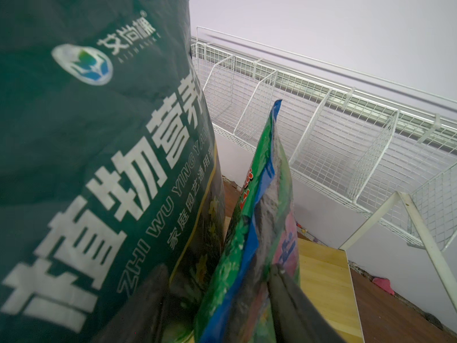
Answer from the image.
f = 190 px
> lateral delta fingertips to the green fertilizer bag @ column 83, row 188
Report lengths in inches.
left 2.0
